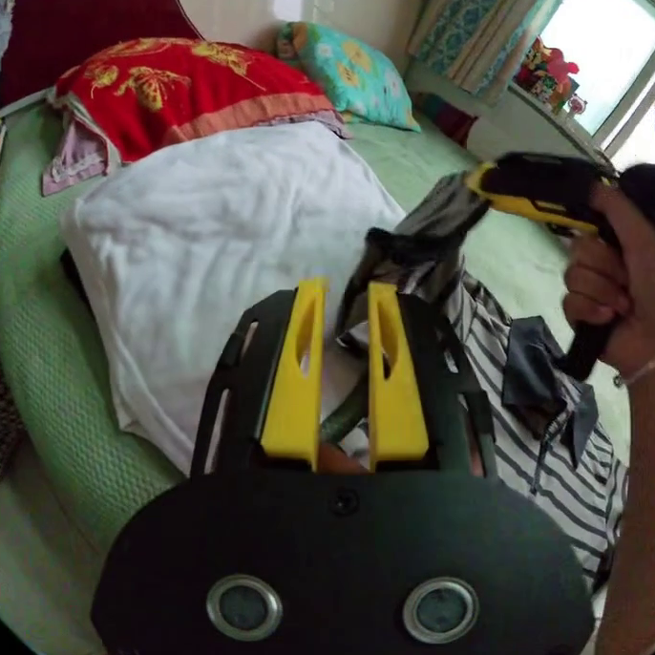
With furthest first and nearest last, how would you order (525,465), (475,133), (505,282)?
1. (475,133)
2. (505,282)
3. (525,465)

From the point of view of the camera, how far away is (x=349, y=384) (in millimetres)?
269

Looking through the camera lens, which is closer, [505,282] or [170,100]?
[170,100]

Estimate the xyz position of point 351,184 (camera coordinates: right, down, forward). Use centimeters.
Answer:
(3.3, -20.5, 35.0)

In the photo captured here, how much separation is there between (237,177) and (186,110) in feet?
0.98

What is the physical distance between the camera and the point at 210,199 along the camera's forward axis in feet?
0.79

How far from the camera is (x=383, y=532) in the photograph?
4.5 cm

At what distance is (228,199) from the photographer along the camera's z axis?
250mm

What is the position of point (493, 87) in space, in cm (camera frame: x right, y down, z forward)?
(91.8, -133.3, 92.0)

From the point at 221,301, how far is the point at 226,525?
21.4 cm

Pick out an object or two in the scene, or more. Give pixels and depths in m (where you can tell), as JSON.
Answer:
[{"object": "shirt", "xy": [555, 426]}, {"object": "white pillow", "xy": [221, 236], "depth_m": 0.245}, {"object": "red pillow", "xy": [173, 87], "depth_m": 0.321}]

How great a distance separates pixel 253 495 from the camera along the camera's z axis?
0.05 metres

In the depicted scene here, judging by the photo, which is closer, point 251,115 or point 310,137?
point 310,137

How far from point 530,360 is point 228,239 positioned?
45.8 centimetres

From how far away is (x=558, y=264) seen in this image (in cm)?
94.7

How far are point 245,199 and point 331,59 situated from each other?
0.77m

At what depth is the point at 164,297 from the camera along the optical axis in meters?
0.22

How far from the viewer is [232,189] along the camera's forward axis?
0.829ft
